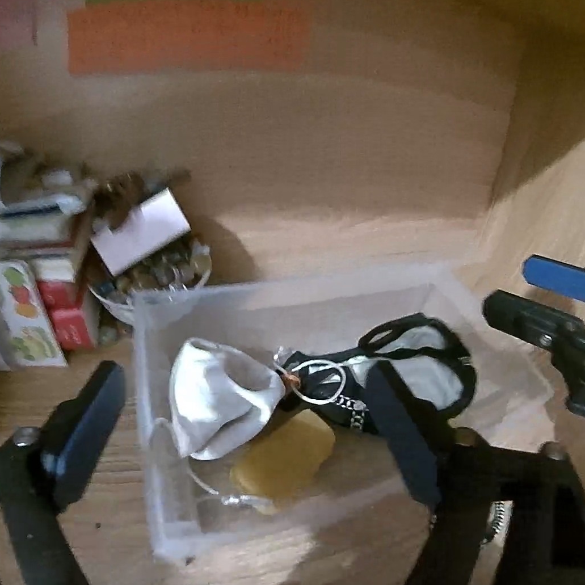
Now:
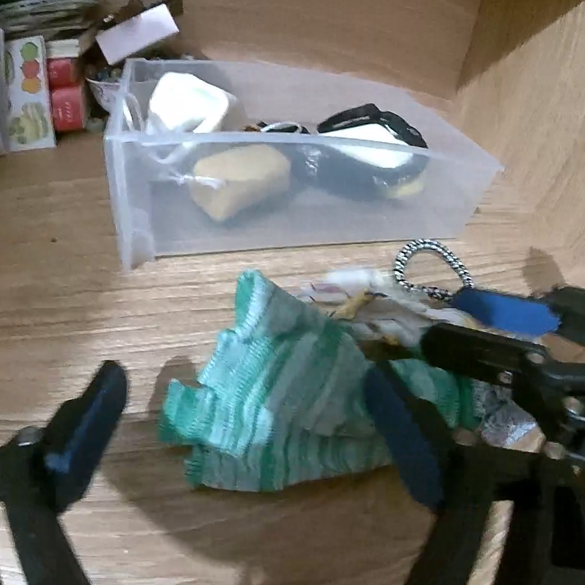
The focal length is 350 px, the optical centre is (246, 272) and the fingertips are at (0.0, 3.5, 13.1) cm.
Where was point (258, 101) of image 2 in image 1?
[288, 317]
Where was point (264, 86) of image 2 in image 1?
[295, 301]
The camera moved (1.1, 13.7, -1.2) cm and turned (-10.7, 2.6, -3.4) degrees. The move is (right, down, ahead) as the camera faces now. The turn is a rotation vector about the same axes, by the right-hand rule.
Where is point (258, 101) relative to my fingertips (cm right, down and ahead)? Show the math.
In image 1: (288, 317)
Lens distortion: too large to triangulate
Depth by eye ≈ 28.5 cm
Right of the camera ≈ 1.1 cm
Down from the camera ≈ -15.2 cm
From the fingertips = (right, down, depth) - fingertips = (1.1, -15.2, 28.5) - (0.0, 3.5, 13.1) = (1.1, -18.7, 15.4) cm
Between the fingers? no
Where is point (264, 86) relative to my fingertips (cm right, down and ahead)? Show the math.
In image 1: (295, 301)
Lens distortion: too large to triangulate
Depth by eye ≈ 27.5 cm
Right of the camera ≈ 1.6 cm
Down from the camera ≈ -16.3 cm
From the fingertips = (right, down, depth) - fingertips = (1.6, -16.3, 27.5) - (0.0, 3.5, 13.1) = (1.6, -19.8, 14.4) cm
Between the fingers? no
